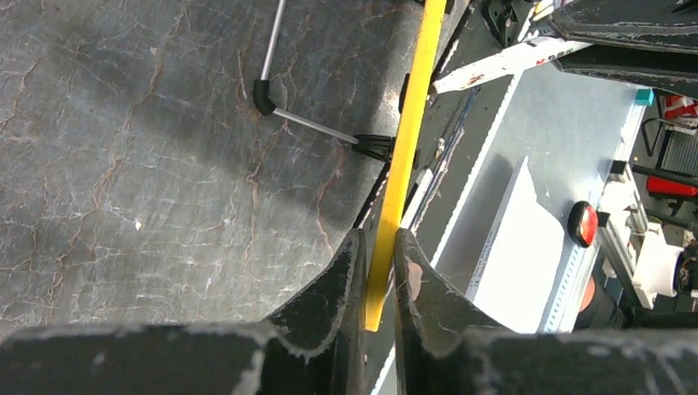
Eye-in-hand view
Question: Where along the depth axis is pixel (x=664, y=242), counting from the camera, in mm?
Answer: 943 millimetres

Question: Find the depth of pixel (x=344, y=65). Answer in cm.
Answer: 38.3 centimetres

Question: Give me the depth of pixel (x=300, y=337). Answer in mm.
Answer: 73 millimetres

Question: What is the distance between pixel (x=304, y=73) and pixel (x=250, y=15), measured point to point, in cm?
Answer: 5.9 centimetres

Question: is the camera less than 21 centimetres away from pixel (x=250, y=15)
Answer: nope

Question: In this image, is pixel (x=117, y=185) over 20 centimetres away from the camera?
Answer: yep

